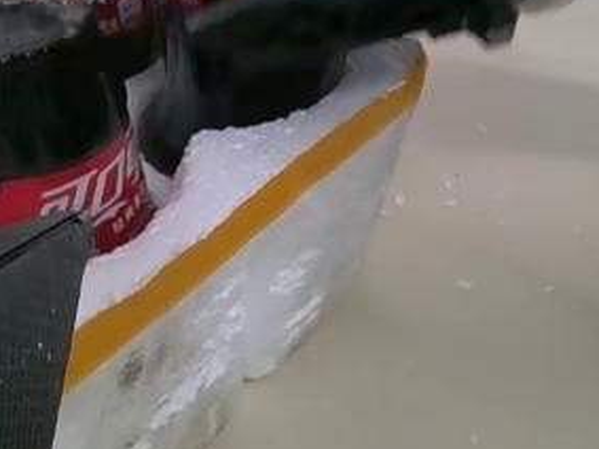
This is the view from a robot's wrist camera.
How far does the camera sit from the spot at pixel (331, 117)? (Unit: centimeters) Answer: About 23.0cm.
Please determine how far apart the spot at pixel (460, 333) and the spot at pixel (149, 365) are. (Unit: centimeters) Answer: About 13.6cm.
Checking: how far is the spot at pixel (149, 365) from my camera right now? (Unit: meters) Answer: About 0.204m.
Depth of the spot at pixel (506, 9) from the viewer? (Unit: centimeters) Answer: About 22.5cm.
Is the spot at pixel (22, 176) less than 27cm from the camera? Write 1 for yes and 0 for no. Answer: 1
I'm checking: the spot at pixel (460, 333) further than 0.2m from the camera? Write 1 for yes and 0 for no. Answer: 1
